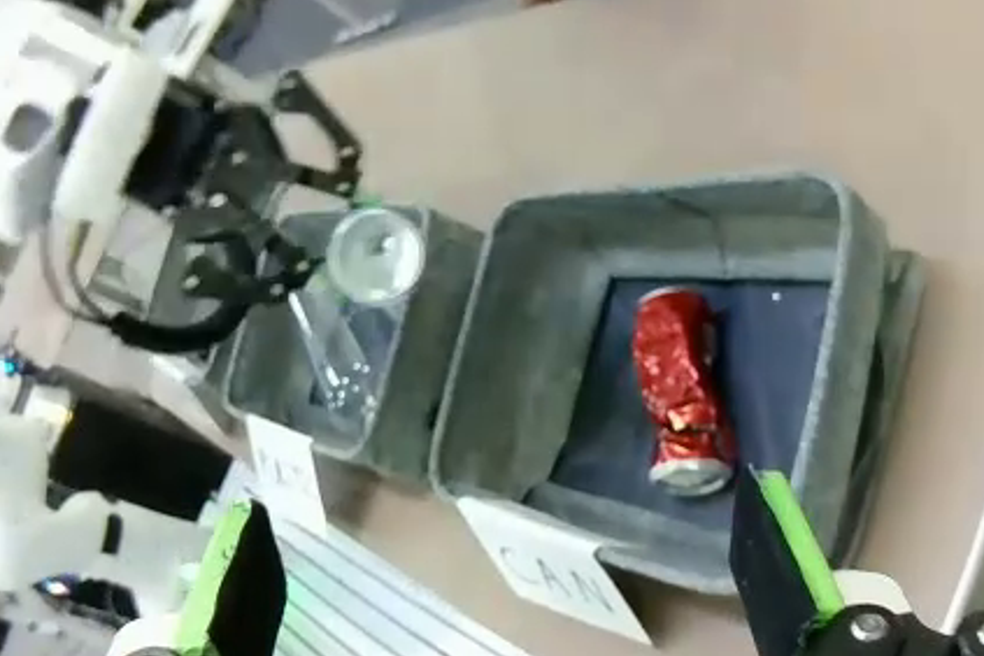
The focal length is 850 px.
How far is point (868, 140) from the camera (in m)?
0.506
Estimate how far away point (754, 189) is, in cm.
45.0
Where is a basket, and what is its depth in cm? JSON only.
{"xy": [536, 326], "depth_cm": 62.9}
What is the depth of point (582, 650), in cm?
54.4
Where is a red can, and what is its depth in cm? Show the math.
Pixel: (678, 389)
Edges: (666, 287), (696, 494)
Size in the image = sqrt((696 - 666)^2 + (494 - 287)^2) = 209 px
True size: about 13.2 cm
Depth = focal length * true size / size in the image = 850 * 13.2 / 209 = 53.7 cm
